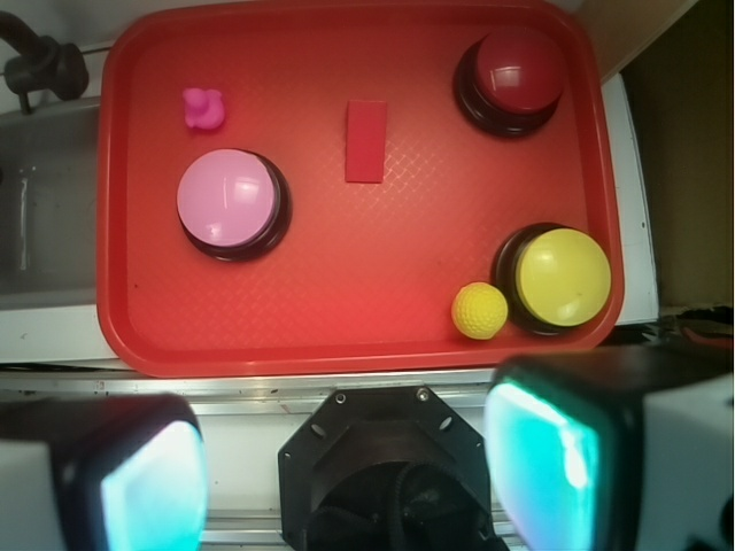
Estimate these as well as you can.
Find the yellow button. Give the pixel, then the depth in cm.
<562, 277>, 25.7 cm
Give the pixel coordinates of the pink button.
<227, 202>
How far from pixel <685, 257> is pixel <611, 225>, in cm?
Around 7.2 cm, point to point.
camera to the yellow ball distance pls
[cm]
About 26.5 cm from the camera.
